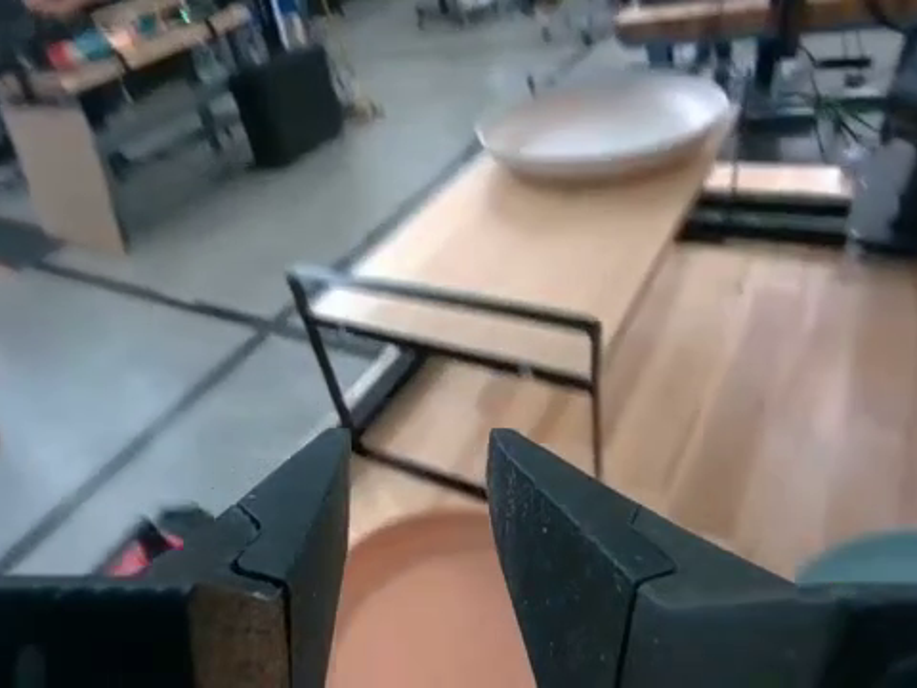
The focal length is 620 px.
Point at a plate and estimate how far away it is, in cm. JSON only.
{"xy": [606, 130], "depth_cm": 55.2}
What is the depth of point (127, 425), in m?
2.059
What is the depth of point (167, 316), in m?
2.607
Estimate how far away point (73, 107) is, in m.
2.983
